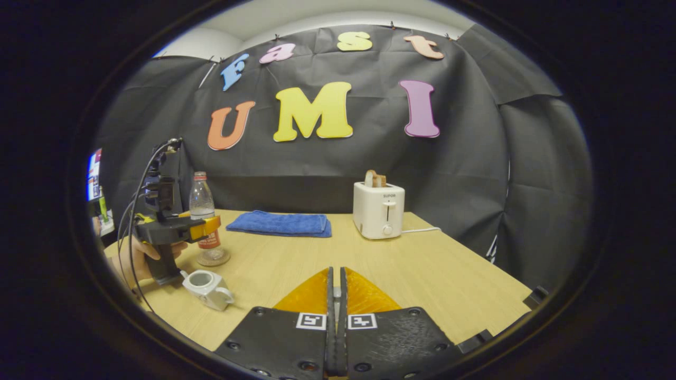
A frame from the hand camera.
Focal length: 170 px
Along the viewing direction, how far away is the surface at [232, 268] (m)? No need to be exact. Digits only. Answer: 0.29
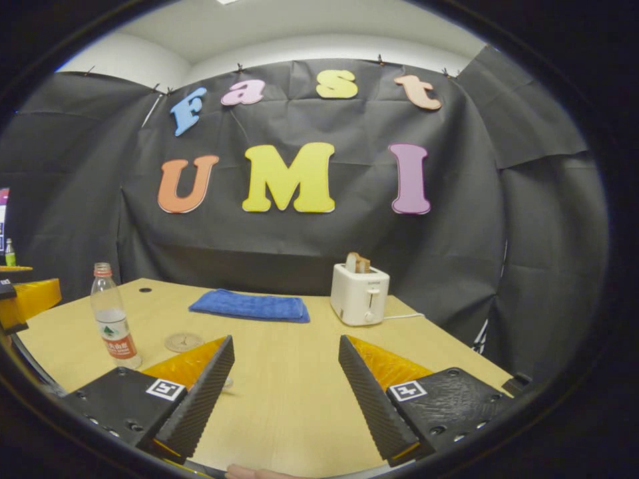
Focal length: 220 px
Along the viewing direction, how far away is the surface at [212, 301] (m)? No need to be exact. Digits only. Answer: 0.61
